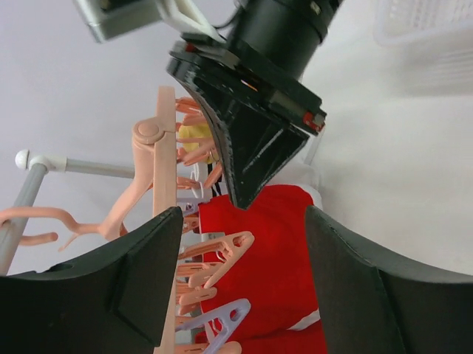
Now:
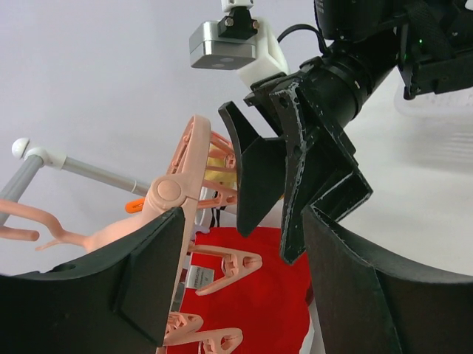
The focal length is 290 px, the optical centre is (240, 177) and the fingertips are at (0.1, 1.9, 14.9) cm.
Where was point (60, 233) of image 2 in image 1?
[75, 226]
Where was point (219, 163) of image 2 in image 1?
[200, 133]
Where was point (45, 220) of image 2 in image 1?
[59, 216]
